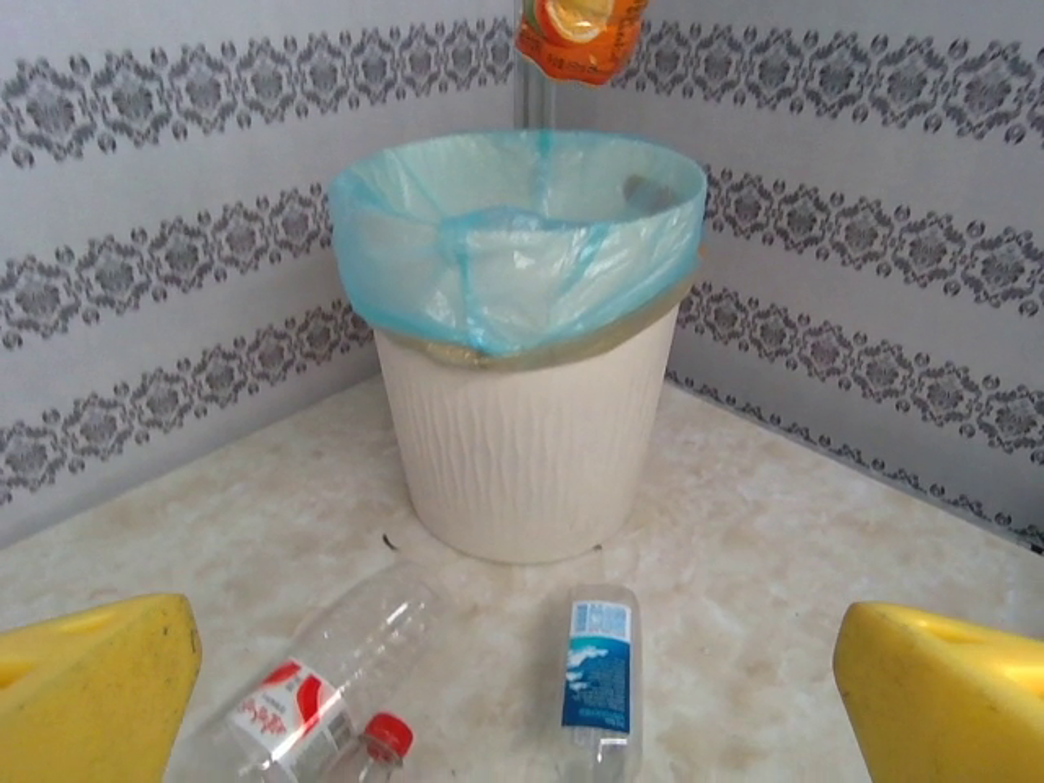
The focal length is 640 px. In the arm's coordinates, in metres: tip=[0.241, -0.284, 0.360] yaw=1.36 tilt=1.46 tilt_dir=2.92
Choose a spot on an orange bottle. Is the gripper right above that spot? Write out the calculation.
Orange bottle: pixel (579, 35)
Going straight down, the gripper lands: below the image
Error right in the image ~ 0.031 m
Error up in the image ~ 0.298 m
Image right, in the arm's axes = (cos(yaw), sin(yaw)) = (cos(1.36), sin(1.36)) = (0.209, 0.978)
Image up, in the arm's axes = (-sin(yaw), cos(yaw)) = (-0.978, 0.209)
Move = error right * image right + error up * image up = 0.031 * (0.209, 0.978) + 0.298 * (-0.978, 0.209) = (-0.285, 0.093) m
New position = tip + move = (0.241, -0.284) + (-0.285, 0.093) = (-0.044, -0.191) m
Distance to move = sqrt((-0.285)**2 + 0.093**2) = 0.300 m
Lined up (within 0.02 m)? 0.300 >= 0.02, so no
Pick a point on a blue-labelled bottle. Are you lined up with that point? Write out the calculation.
Blue-labelled bottle: pixel (597, 685)
Going straight down, the gripper lands: below the image
Error right in the image ~ 0.057 m
Error up in the image ~ 0.176 m
Image right, in the arm's axes = (cos(yaw), sin(yaw)) = (cos(1.36), sin(1.36)) = (0.209, 0.978)
Image up, in the arm's axes = (-sin(yaw), cos(yaw)) = (-0.978, 0.209)
Move = error right * image right + error up * image up = 0.057 * (0.209, 0.978) + 0.176 * (-0.978, 0.209) = (-0.160, 0.093) m
New position = tip + move = (0.241, -0.284) + (-0.160, 0.093) = (0.081, -0.191) m
Distance to move = sqrt((-0.160)**2 + 0.093**2) = 0.185 m
Lined up (within 0.02 m)? 0.185 >= 0.02, so no
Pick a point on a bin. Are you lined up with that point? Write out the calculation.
Bin: pixel (539, 457)
Going straight down, the gripper lands: below the image
Error right in the image ~ 0.023 m
Error up in the image ~ 0.305 m
Image right, in the arm's axes = (cos(yaw), sin(yaw)) = (cos(1.36), sin(1.36)) = (0.209, 0.978)
Image up, in the arm's axes = (-sin(yaw), cos(yaw)) = (-0.978, 0.209)
Move = error right * image right + error up * image up = 0.023 * (0.209, 0.978) + 0.305 * (-0.978, 0.209) = (-0.293, 0.086) m
New position = tip + move = (0.241, -0.284) + (-0.293, 0.086) = (-0.052, -0.198) m
Distance to move = sqrt((-0.293)**2 + 0.086**2) = 0.305 m
Lined up (within 0.02 m)? 0.305 >= 0.02, so no
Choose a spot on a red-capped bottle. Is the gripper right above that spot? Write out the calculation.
Red-capped bottle: pixel (310, 710)
Going straight down, the gripper lands: below the image
Error right in the image ~ -0.114 m
Error up in the image ~ 0.158 m
Image right, in the arm's axes = (cos(yaw), sin(yaw)) = (cos(1.36), sin(1.36)) = (0.209, 0.978)
Image up, in the arm's axes = (-sin(yaw), cos(yaw)) = (-0.978, 0.209)
Move = error right * image right + error up * image up = -0.114 * (0.209, 0.978) + 0.158 * (-0.978, 0.209) = (-0.178, -0.078) m
New position = tip + move = (0.241, -0.284) + (-0.178, -0.078) = (0.063, -0.362) m
Distance to move = sqrt((-0.178)**2 + (-0.078)**2) = 0.194 m
Lined up (within 0.02 m)? 0.194 >= 0.02, so no
